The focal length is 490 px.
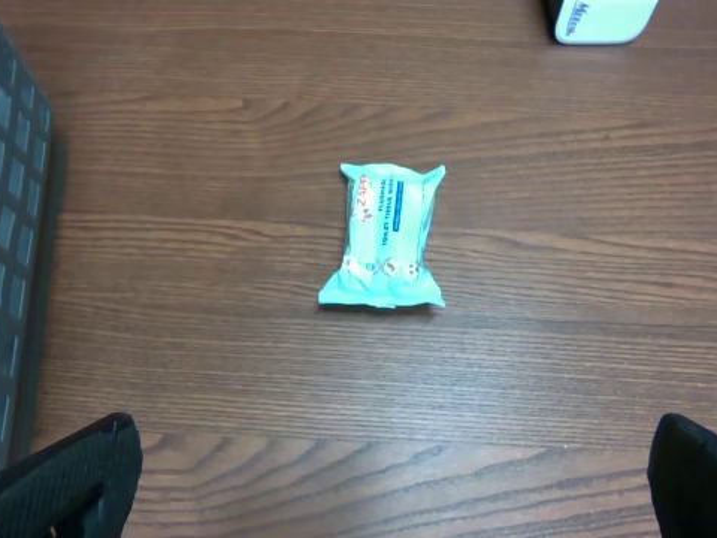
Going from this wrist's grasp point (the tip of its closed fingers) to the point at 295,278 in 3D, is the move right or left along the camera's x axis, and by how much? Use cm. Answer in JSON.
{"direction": "left", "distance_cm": 5.2}

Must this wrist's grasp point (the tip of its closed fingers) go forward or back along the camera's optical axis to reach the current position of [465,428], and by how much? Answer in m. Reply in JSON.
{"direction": "forward", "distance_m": 0.227}

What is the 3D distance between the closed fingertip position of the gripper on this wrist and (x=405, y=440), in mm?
241

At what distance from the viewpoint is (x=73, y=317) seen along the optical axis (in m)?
0.360

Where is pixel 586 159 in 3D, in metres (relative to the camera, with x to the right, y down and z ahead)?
(0.198, -0.095, 0.409)

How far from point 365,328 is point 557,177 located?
0.209 meters

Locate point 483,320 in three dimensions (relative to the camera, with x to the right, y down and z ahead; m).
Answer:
(0.092, 0.038, 0.352)

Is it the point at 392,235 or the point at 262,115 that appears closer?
the point at 392,235

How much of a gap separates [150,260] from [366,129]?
0.207 m

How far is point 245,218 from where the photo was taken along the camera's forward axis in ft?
1.280

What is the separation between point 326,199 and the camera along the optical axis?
0.396 m

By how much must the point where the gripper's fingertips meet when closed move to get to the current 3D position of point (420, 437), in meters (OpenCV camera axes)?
(0.037, 0.078, 0.226)

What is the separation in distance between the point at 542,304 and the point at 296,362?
186 millimetres

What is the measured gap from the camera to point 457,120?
0.427 m

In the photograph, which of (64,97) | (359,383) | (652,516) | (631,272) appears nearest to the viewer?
(652,516)

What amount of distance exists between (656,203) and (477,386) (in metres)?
0.222

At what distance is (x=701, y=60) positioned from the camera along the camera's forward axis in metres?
0.454

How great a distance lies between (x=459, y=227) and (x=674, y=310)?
0.174 metres

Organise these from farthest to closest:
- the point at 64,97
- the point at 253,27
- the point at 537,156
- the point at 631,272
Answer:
the point at 253,27
the point at 64,97
the point at 537,156
the point at 631,272

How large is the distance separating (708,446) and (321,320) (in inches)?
11.57

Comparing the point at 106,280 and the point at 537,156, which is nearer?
the point at 106,280

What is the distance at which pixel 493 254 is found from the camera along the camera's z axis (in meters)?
0.373

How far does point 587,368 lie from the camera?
1.105ft

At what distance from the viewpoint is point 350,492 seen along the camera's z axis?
30.9cm

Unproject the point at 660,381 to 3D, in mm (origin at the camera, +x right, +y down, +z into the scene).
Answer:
(215, 80, 331)

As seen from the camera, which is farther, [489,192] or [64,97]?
[64,97]

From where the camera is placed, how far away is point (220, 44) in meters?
0.468
